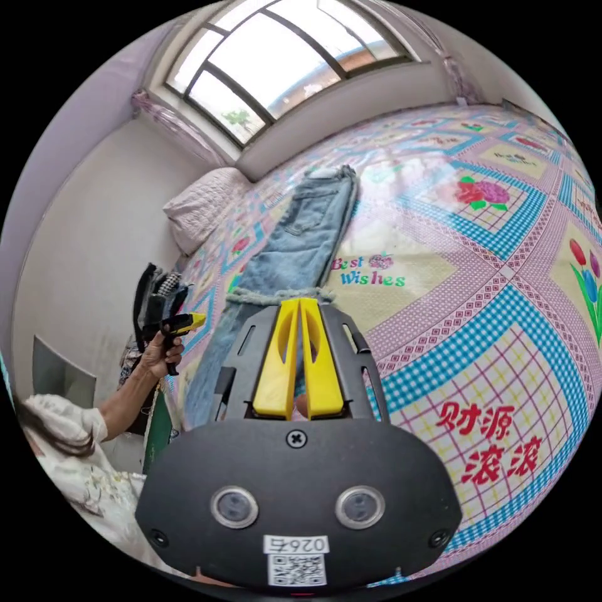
> Need to know the nearer one: the spot at <380, 256> or the spot at <237, 177>.
the spot at <380, 256>
> the depth at the pillow at pixel <204, 207>? Roughly is fine.
136 cm
> Find the depth of the spot at <278, 150>. Roughly is fine.
123 cm
> I'd like the distance from the camera to the spot at <306, 180>. Roughly is fine.
45 cm
> Checking: how far is the pillow at pixel <204, 207> from the spot at <237, 177>? Roughly is fine.
46 cm
> How far is the spot at <448, 273> away from the spot at <231, 248>? Roughly is fine.
80 cm
